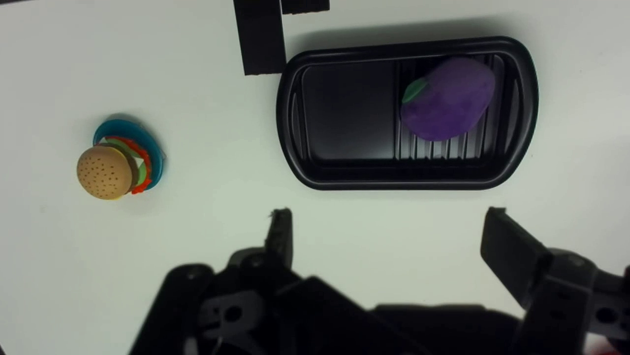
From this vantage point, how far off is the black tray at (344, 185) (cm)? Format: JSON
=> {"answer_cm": 41.8}
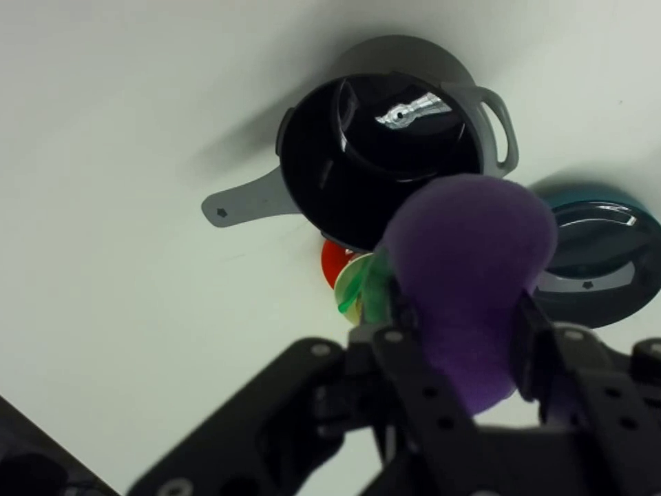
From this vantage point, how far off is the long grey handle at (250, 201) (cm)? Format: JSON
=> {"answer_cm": 32.1}
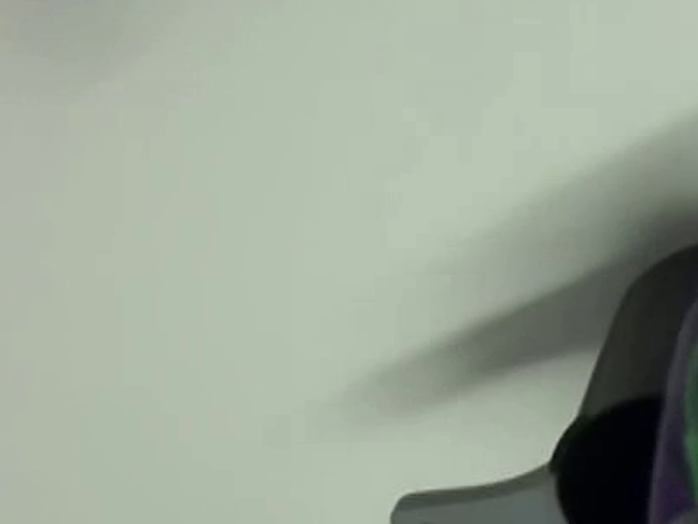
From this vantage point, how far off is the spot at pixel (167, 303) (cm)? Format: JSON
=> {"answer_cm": 51.5}
